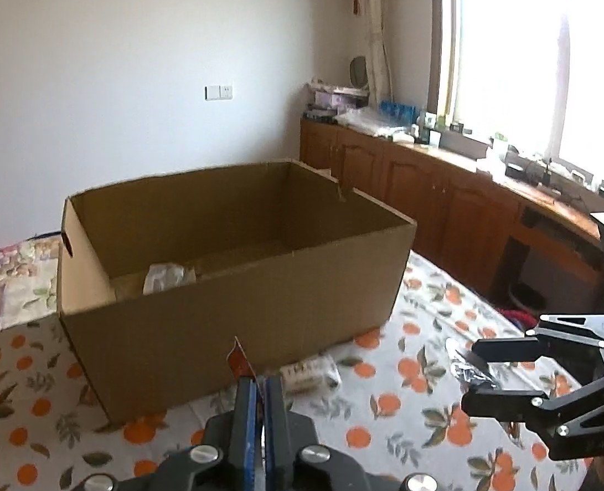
Compare pixel (274, 246) with pixel (139, 219): which one is closer to the camera?
pixel (139, 219)

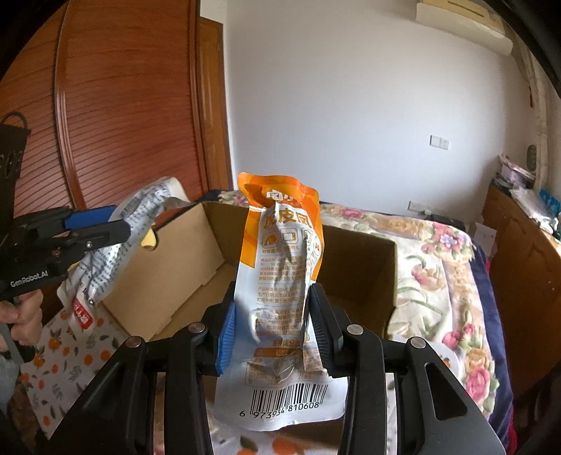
Compare pixel (283, 249) with the floral bedspread at (431, 266): which one is closer to the camera?
pixel (283, 249)

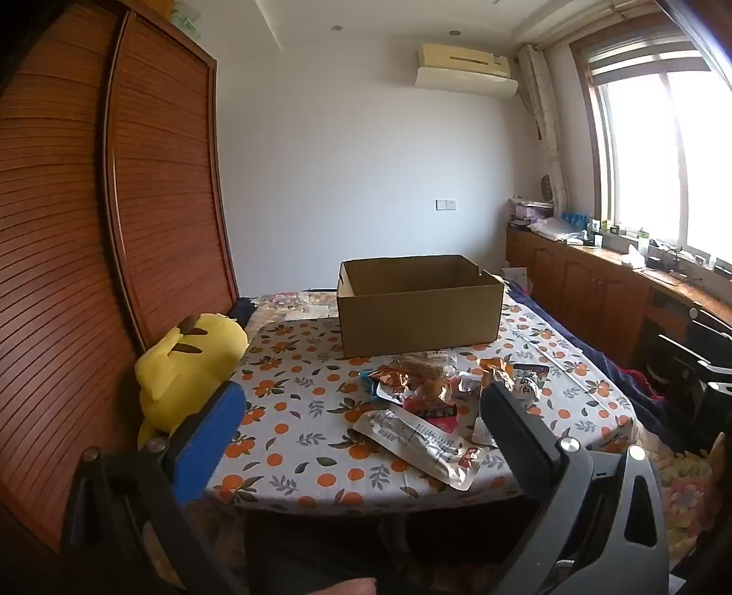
Compare the open-topped box at (419, 316) with the worktop at (293, 440): which one is closer to the camera?
the worktop

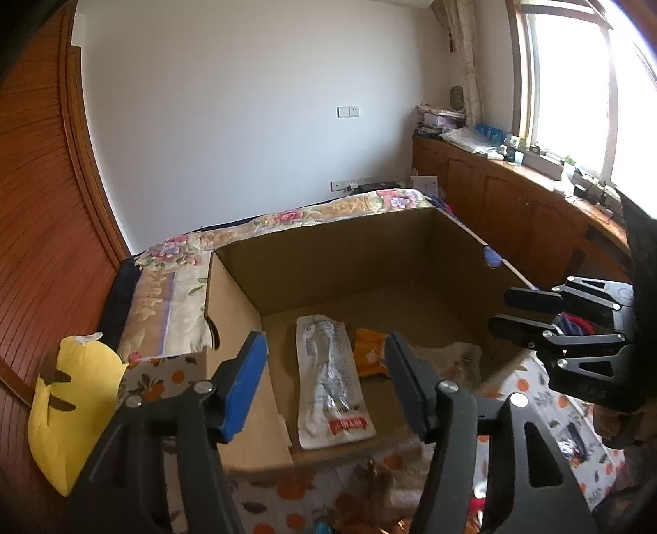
Compare the brown cardboard box at (329, 263) with the silver-white plastic snack pouch at (330, 378): which one is closer to the camera?
the silver-white plastic snack pouch

